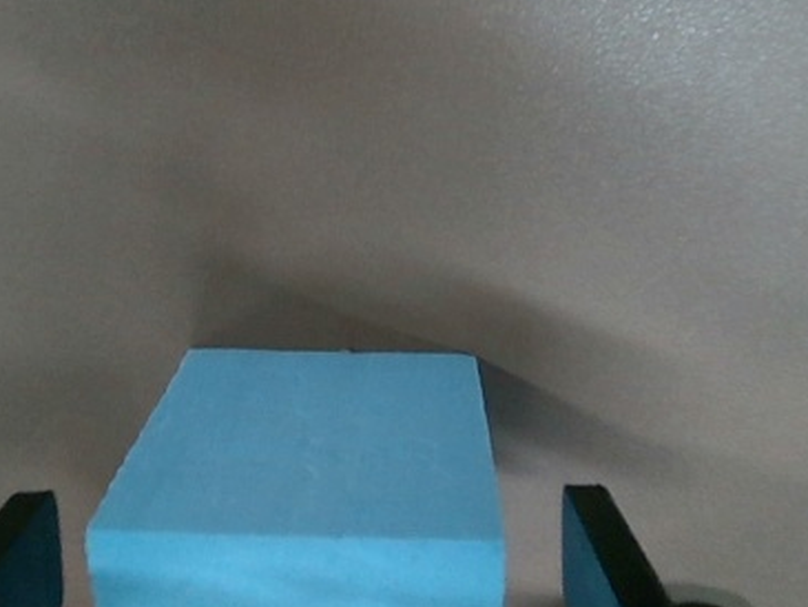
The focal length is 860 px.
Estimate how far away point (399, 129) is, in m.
0.16
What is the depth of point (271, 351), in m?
0.18
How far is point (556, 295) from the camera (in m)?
0.17
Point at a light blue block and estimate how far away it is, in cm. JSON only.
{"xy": [297, 548], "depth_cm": 12.2}
